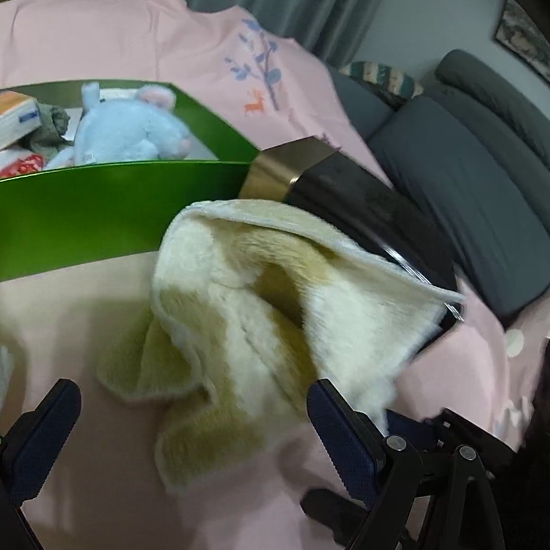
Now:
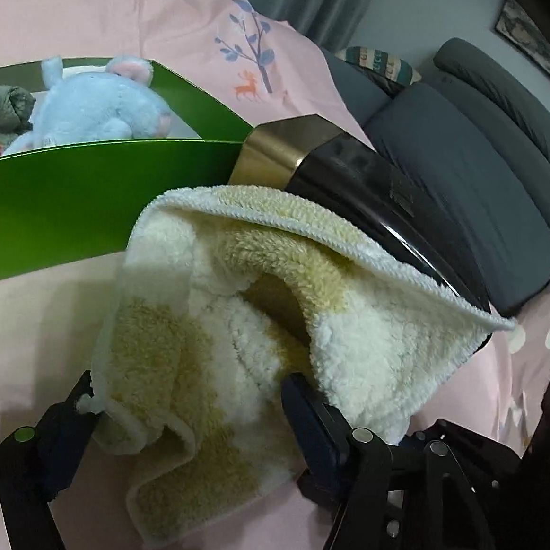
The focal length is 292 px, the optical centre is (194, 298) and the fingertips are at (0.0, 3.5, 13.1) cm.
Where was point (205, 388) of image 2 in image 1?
[219, 362]
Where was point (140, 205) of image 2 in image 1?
[170, 213]
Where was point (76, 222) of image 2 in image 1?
[115, 224]
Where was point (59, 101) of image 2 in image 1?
[98, 123]
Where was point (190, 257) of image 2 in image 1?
[210, 255]
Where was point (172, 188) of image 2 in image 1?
[197, 201]
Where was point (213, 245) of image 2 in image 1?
[227, 244]
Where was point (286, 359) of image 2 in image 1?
[284, 338]
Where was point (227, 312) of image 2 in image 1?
[237, 301]
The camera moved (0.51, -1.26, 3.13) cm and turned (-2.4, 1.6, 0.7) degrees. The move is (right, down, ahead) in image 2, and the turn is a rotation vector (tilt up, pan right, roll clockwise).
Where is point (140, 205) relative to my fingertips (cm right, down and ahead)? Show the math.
Match in image 1: (170, 213)
Lens distortion: too large to triangulate
Depth ≈ 13.8 cm
Right of the camera ≈ -2.7 cm
Down from the camera ≈ -4.7 cm
Offset = (right, down, depth) - fingertips = (-2.7, -4.7, 13.8) - (0.0, 3.5, 13.1) = (-2.7, -8.2, 0.7) cm
Between the fingers? no
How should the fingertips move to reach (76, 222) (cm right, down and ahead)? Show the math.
Match in image 1: (115, 224)
Lens distortion: too large to triangulate
Depth ≈ 12.7 cm
Right of the camera ≈ -5.6 cm
Down from the camera ≈ -3.6 cm
Offset = (right, down, depth) - fingertips = (-5.6, -3.6, 12.7) - (0.0, 3.5, 13.1) = (-5.6, -7.1, -0.4) cm
Between the fingers? no
